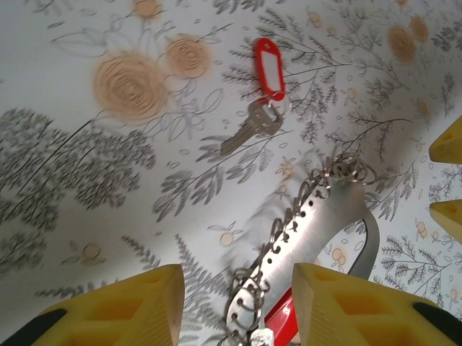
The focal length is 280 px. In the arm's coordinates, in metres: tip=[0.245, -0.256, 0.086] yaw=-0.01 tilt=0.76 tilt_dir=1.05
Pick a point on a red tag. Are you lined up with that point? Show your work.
Red tag: pixel (268, 68)
Where the gripper would land if lowered straight down: (184, 257)
Error right in the image ≈ 0.055 m
Error up in the image ≈ 0.127 m
Image right, in the arm's axes = (cos(yaw), sin(yaw)) = (cos(-0.01), sin(-0.01)) = (1.000, -0.010)
Image up, in the arm's axes = (-sin(yaw), cos(yaw)) = (0.010, 1.000)
Move = error right × image right + error up × image up = 0.055 × (1.000, -0.010) + 0.127 × (0.010, 1.000) = (0.056, 0.126) m
Target = tip + move = (0.245, -0.256) + (0.056, 0.126) = (0.301, -0.130) m
Distance to move = √(0.056² + 0.126²) = 0.138 m
Lined up (within 0.02 m)? 0.138 ≥ 0.02, so no
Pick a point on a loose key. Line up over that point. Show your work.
Loose key: pixel (249, 126)
Where the gripper would land if lowered straight down: (184, 257)
Error right in the image ≈ 0.040 m
Error up in the image ≈ 0.082 m
Image right, in the arm's axes = (cos(yaw), sin(yaw)) = (cos(-0.01), sin(-0.01)) = (1.000, -0.010)
Image up, in the arm's axes = (-sin(yaw), cos(yaw)) = (0.010, 1.000)
Move = error right × image right + error up × image up = 0.040 × (1.000, -0.010) + 0.082 × (0.010, 1.000) = (0.041, 0.082) m
Target = tip + move = (0.245, -0.256) + (0.041, 0.082) = (0.286, -0.174) m
Distance to move = √(0.041² + 0.082²) = 0.092 m
Lined up already (within 0.02 m)? 0.092 ≥ 0.02, so no
